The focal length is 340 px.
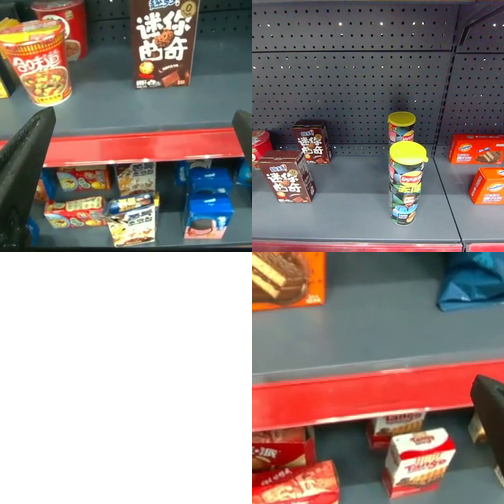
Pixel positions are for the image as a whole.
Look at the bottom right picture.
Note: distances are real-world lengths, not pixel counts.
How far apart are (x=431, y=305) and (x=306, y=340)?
14.1 cm

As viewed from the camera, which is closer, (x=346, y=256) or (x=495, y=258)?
(x=495, y=258)

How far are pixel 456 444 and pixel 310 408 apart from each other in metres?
0.547

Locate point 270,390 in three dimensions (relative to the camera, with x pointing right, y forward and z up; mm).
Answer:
(-88, 267, -10)

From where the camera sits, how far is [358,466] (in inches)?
27.31

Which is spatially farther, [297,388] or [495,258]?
[495,258]

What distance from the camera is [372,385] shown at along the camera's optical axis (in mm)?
291

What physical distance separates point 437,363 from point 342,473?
1.449 feet

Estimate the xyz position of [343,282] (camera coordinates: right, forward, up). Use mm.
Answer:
(-42, 398, 112)

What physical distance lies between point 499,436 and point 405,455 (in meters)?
0.475

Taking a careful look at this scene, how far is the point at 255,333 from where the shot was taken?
1.029ft

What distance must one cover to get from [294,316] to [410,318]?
118 millimetres

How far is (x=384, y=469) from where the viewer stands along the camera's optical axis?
65.4cm

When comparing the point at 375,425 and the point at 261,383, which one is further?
the point at 375,425

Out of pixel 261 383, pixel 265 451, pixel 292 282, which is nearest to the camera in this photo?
pixel 261 383

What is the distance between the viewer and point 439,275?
42.4cm

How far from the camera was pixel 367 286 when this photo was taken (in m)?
0.395

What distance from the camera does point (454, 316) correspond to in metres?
0.358

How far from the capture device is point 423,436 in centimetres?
60.0

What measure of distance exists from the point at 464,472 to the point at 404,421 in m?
0.167

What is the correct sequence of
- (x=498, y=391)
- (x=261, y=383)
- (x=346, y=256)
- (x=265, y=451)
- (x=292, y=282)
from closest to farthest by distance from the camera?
(x=498, y=391) < (x=261, y=383) < (x=292, y=282) < (x=346, y=256) < (x=265, y=451)

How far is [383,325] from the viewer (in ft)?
1.114

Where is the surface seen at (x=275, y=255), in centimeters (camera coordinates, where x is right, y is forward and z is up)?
(-9.8, 31.1, 11.6)
